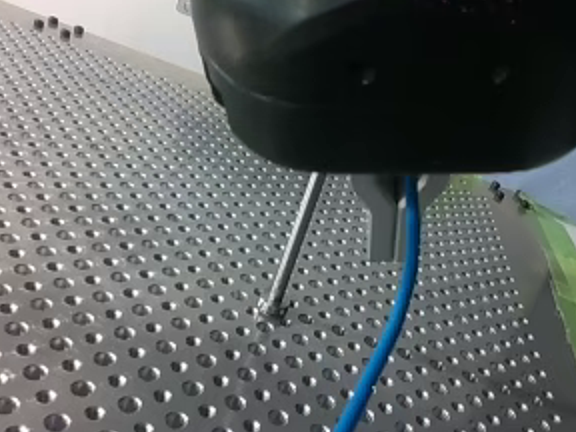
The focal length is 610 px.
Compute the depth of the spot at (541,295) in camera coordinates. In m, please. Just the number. 0.464
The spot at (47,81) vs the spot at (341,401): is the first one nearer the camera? no
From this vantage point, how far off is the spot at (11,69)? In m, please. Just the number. 0.543
